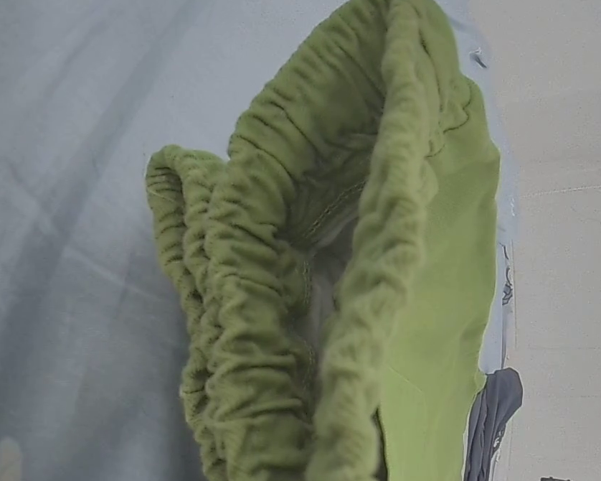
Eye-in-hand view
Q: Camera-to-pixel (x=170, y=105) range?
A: It's 4.4 inches away.
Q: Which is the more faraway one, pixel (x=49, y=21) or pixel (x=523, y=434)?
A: Farther: pixel (x=523, y=434)
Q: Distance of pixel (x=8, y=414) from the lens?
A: I'd estimate 2.3 inches.
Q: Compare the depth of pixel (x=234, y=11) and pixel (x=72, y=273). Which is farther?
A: That's pixel (x=234, y=11).
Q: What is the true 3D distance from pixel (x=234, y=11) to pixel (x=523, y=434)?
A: Looks like 41.9 inches.
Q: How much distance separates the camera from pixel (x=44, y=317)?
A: 2.8 inches, roughly.
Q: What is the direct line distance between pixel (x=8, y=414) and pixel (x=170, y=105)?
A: It comes to 3.9 inches.
